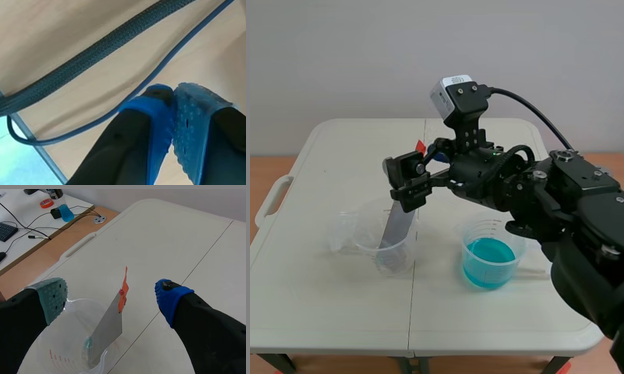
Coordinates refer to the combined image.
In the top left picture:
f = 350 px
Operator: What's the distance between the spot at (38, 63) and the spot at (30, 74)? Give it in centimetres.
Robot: Around 1.3 centimetres.
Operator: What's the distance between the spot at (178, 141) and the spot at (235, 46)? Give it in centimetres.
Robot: Around 23.6 centimetres.
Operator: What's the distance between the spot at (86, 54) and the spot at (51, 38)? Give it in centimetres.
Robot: Around 4.4 centimetres.
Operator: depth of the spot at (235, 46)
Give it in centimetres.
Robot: Around 33.8 centimetres.
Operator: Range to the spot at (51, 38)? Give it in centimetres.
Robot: Around 31.0 centimetres.
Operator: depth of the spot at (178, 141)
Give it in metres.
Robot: Around 0.130 metres.
